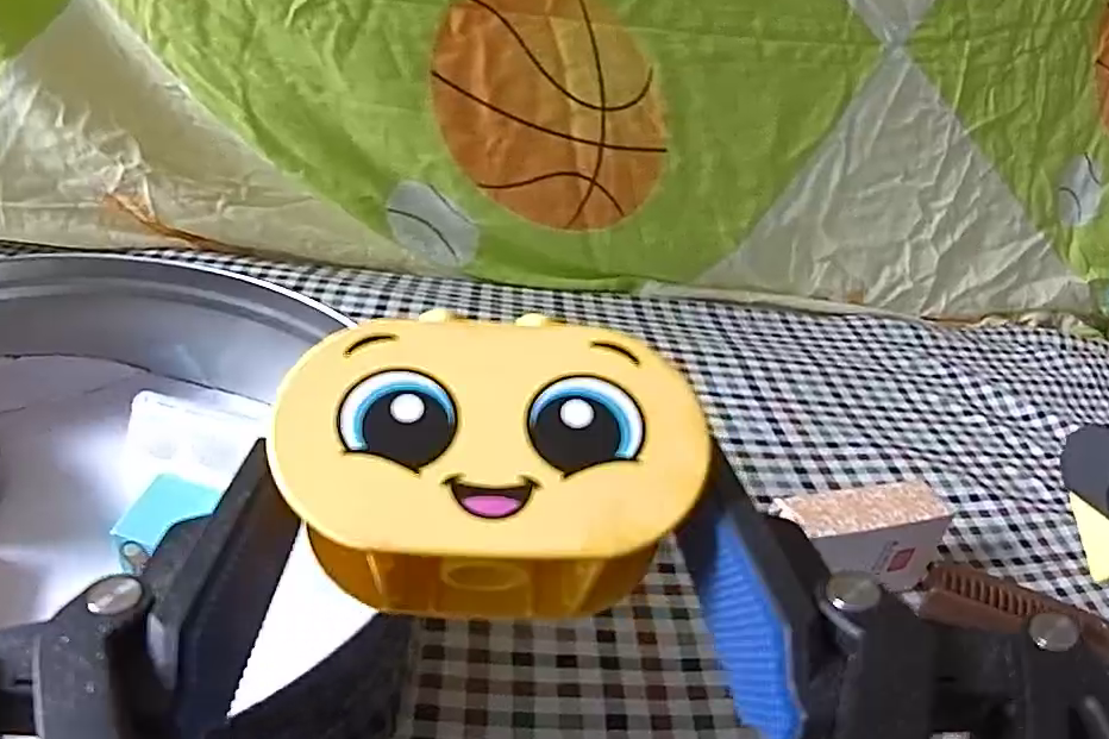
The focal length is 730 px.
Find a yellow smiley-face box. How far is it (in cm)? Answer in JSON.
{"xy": [461, 469], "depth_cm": 9.4}
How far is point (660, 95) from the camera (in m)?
0.44
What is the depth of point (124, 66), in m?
0.43
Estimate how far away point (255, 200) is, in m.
0.47
